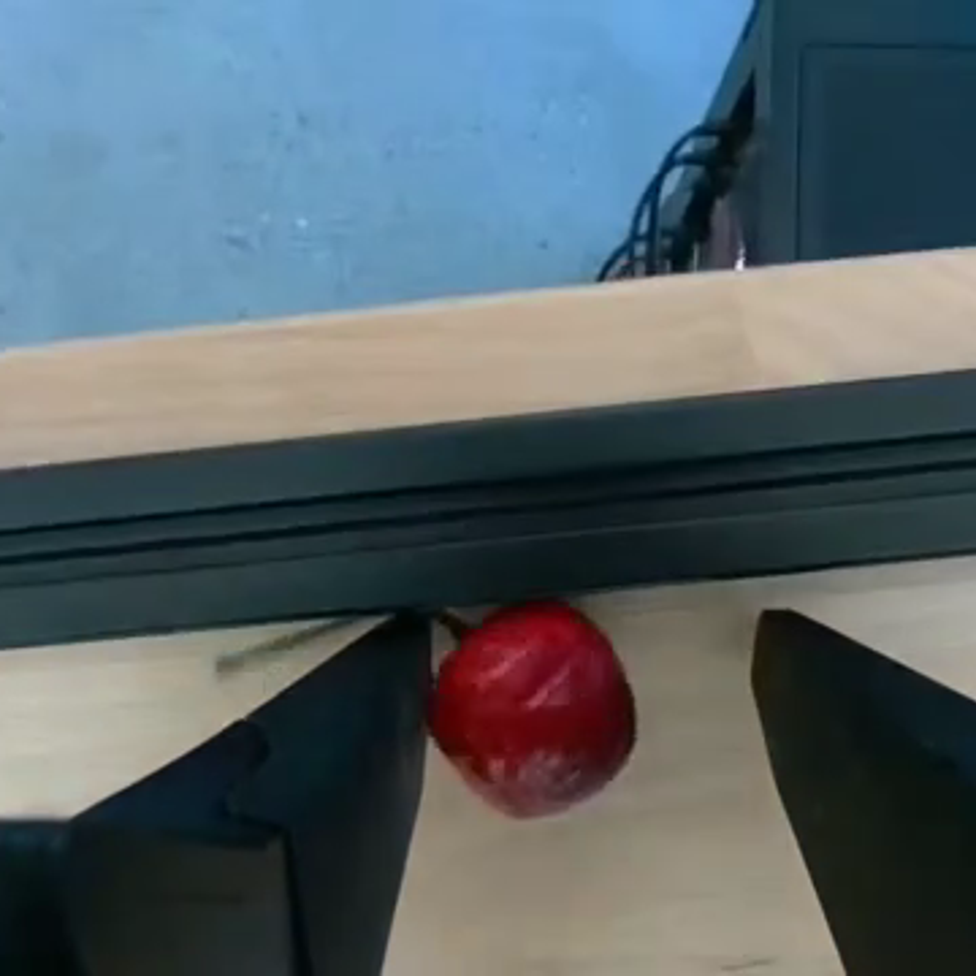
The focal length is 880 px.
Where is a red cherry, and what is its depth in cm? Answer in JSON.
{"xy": [535, 708], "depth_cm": 9.4}
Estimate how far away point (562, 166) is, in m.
0.806
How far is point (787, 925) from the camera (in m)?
0.107
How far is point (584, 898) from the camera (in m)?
0.107
